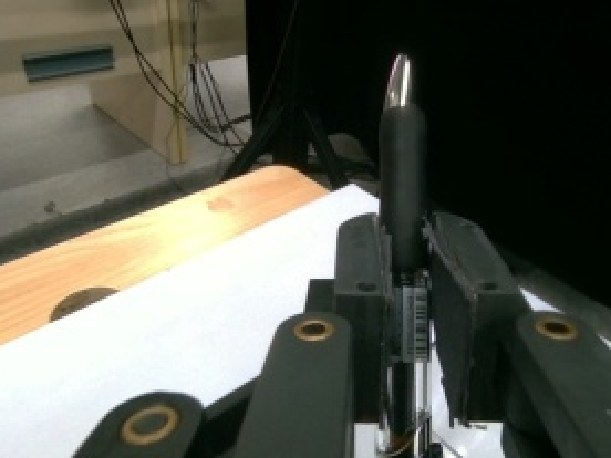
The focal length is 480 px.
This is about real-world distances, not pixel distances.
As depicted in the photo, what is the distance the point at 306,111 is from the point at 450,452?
1.12 meters

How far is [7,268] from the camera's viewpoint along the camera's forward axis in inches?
14.99

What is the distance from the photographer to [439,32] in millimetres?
872

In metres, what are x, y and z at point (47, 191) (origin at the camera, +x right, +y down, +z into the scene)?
(-0.718, -0.106, 1.424)

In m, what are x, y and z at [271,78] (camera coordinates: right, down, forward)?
(-0.085, -0.391, 1.262)

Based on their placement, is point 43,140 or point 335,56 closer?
point 335,56

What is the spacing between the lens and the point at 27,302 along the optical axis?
1.174 ft

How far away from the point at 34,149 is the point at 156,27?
23.77 inches

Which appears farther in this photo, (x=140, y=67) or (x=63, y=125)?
(x=63, y=125)

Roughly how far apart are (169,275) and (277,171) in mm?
203

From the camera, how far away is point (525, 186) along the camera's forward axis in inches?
32.40

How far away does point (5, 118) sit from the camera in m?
1.72

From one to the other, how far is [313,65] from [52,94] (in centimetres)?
120.0

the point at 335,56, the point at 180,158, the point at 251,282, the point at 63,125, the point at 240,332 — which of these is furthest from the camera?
the point at 63,125

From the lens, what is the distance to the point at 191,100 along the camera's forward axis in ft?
4.90

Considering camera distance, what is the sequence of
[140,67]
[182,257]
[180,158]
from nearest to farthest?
[182,257], [140,67], [180,158]

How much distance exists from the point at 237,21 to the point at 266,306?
1288 mm

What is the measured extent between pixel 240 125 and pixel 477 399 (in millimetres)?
1754

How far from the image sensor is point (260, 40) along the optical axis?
4.059 ft

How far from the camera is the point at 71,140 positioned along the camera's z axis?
1648 millimetres

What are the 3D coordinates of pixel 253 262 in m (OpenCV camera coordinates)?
(-0.039, 0.025, 0.375)

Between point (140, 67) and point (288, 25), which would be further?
point (140, 67)

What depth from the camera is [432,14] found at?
34.32 inches
